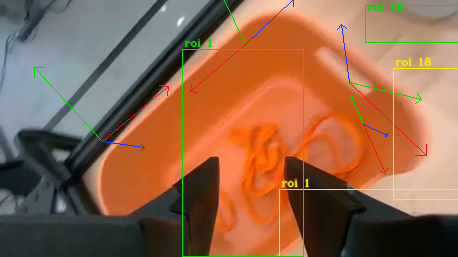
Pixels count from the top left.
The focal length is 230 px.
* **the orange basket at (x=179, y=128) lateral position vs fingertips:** Left by 6 centimeters
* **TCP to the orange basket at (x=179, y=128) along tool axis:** 11 centimeters
